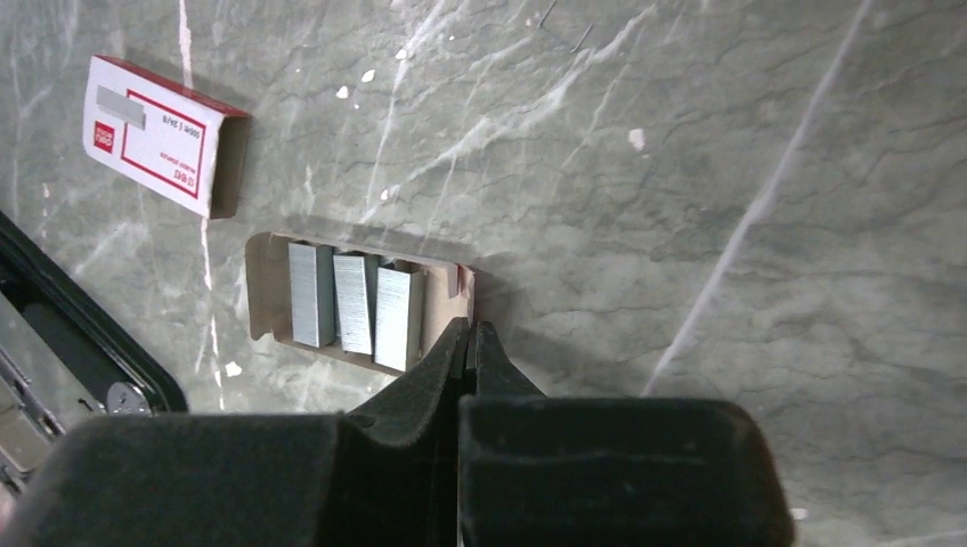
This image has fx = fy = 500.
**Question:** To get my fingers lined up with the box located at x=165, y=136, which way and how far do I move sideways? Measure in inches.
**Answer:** 4.4 in left.

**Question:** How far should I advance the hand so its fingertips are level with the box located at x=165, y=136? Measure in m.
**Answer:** ~0.068 m.

